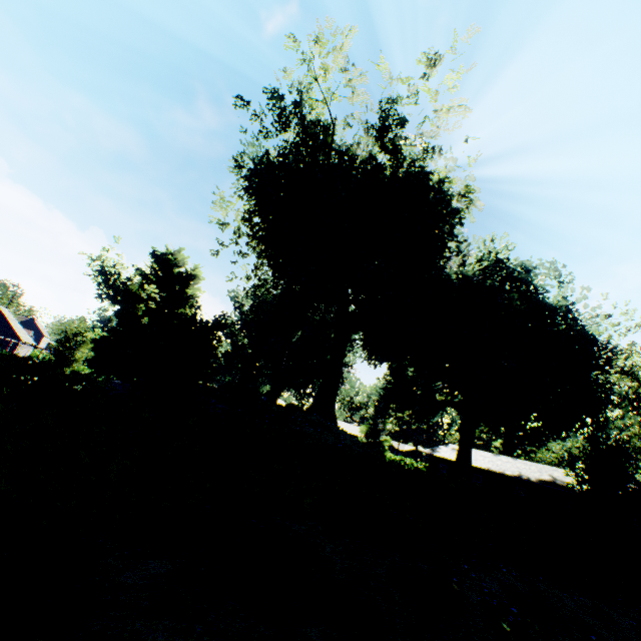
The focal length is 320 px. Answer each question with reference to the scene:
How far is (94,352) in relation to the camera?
150ft

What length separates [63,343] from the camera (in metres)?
21.6

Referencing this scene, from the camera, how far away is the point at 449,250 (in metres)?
24.9

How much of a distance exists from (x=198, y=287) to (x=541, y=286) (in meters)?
48.5

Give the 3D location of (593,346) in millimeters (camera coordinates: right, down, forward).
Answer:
(23937, 2240, 28109)

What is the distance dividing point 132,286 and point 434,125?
39.0m

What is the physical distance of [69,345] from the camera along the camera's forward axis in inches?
863

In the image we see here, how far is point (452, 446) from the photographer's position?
157ft

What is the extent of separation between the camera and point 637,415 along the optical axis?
30750mm

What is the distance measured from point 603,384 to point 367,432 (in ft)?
188

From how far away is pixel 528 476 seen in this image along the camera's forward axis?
34719 mm

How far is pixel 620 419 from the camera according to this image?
31875 millimetres

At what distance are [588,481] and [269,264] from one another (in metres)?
33.9

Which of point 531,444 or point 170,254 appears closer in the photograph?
point 531,444

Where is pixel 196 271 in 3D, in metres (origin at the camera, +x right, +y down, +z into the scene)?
(-20.38, -8.00, 52.81)

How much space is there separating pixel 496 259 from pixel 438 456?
1113 inches

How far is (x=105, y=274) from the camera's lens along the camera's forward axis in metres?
44.0

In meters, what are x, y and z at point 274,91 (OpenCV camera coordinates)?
(-2.38, -11.94, 16.72)

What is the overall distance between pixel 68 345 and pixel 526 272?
3583 centimetres
